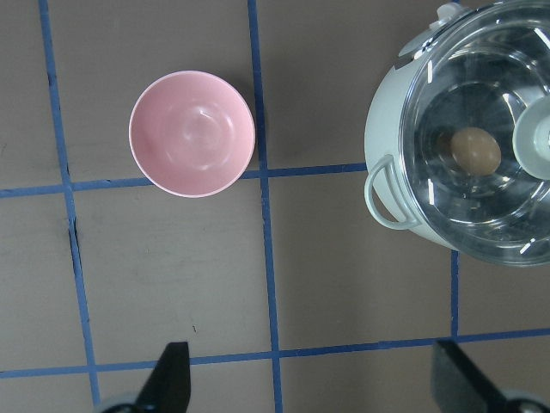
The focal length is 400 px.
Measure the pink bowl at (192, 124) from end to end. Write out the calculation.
True size ≈ 13.3 cm
Endpoints: (146, 88), (236, 178)
Size in pixels = √((236 − 146)² + (178 − 88)²) = 127 px
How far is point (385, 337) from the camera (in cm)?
52.5
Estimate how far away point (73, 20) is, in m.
0.457
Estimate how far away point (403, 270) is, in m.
0.513
